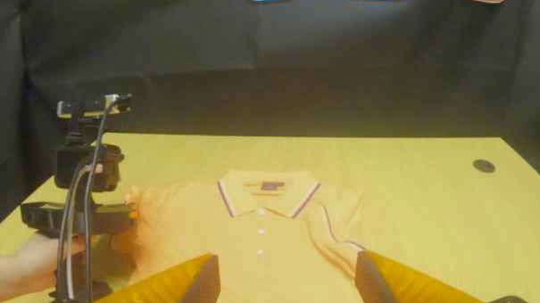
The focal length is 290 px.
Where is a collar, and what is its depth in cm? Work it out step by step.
Location: (239, 200)
Edges: (220, 193), (312, 194)
Size in pixels = √((312 − 220)² + (194 − 193)²) = 92 px
True size ≈ 15.0 cm
Distance from the camera = focal length × true size ÷ size in pixels = 290 × 15.0 ÷ 92 = 47.3 cm
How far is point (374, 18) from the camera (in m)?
0.544
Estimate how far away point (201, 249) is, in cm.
34.5
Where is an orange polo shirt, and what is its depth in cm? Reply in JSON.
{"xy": [287, 214], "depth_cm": 41.1}
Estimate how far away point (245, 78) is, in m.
0.624
